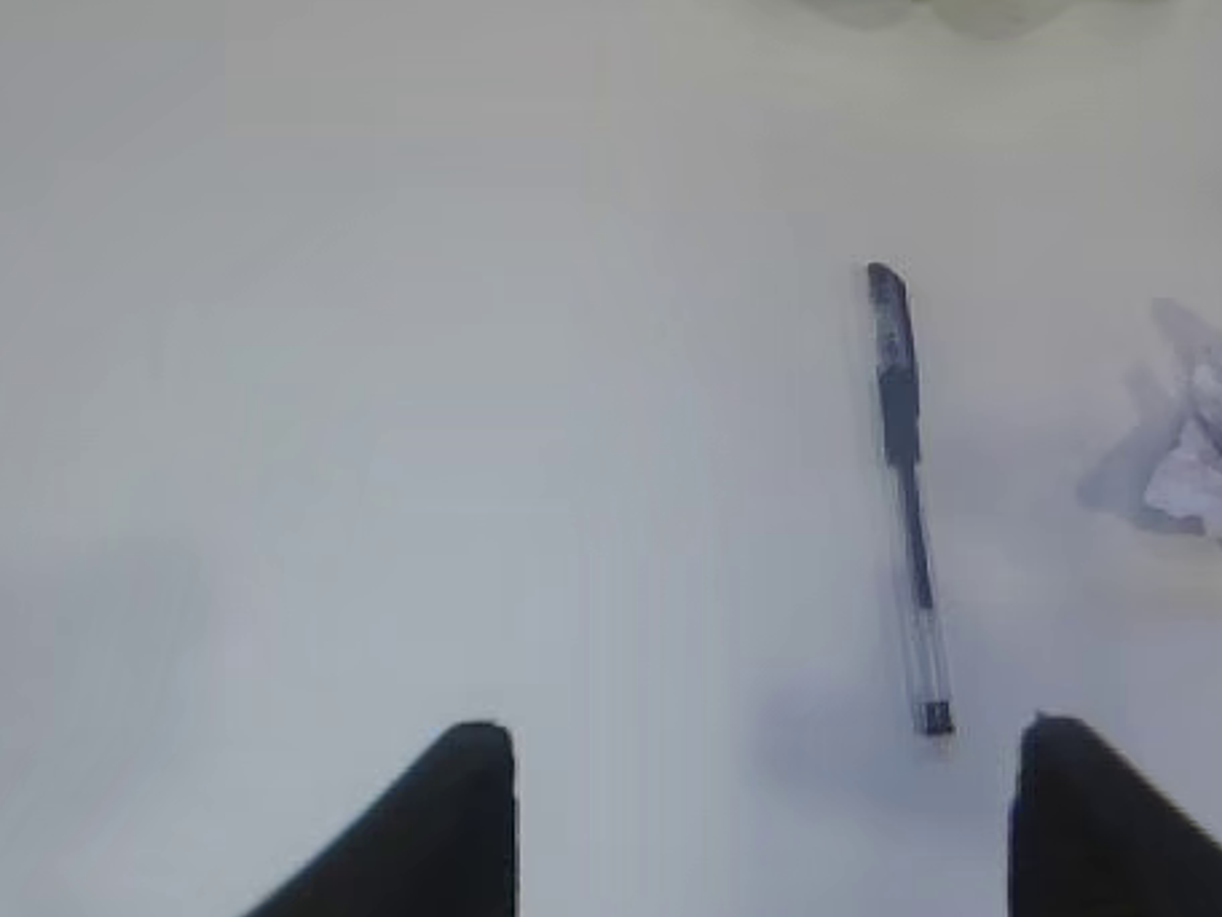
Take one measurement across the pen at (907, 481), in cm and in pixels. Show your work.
Physical span ~ 14.9 cm
Edge pixels: (886, 268), (933, 734)
Span in pixels = sqrt((933 - 886)**2 + (734 - 268)**2) = 468 px
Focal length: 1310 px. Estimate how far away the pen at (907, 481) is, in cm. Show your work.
Distance = focal length * physical span / span in pixels = 1310 * 14.9 / 468 = 41.7 cm
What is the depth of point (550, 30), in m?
0.449
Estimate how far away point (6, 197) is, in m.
0.396
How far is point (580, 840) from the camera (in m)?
0.354
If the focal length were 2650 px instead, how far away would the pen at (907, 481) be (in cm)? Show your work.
Distance = focal length * physical span / span in pixels = 2650 * 14.9 / 468 = 84.4 cm
